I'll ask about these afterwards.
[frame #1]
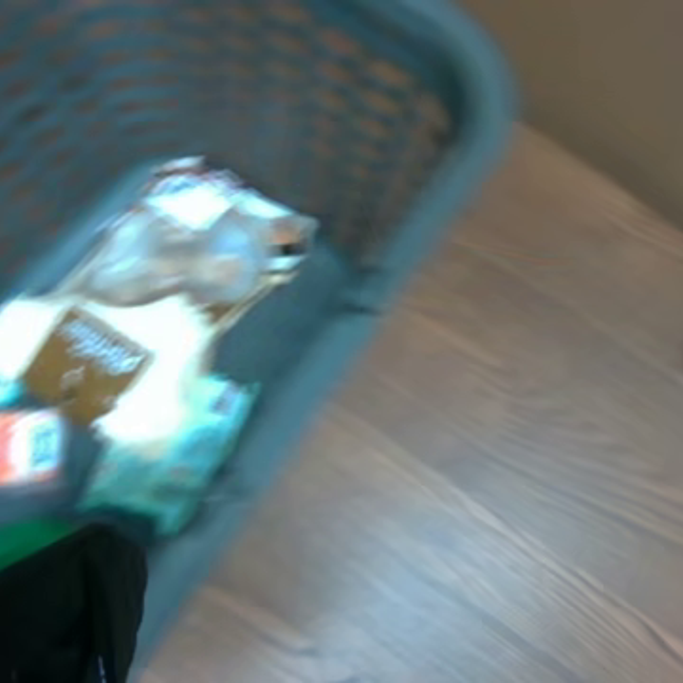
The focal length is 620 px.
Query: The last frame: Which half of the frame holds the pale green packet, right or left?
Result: left
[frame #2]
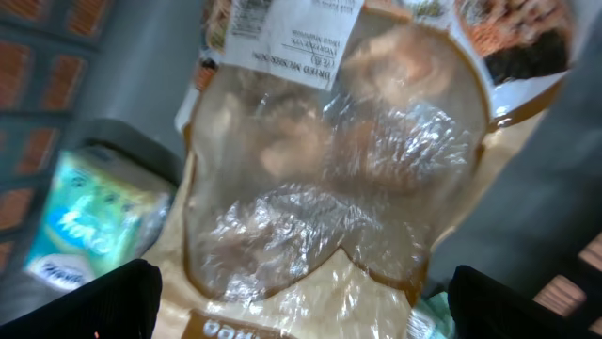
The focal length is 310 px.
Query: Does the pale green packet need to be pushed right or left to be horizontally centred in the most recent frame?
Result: right
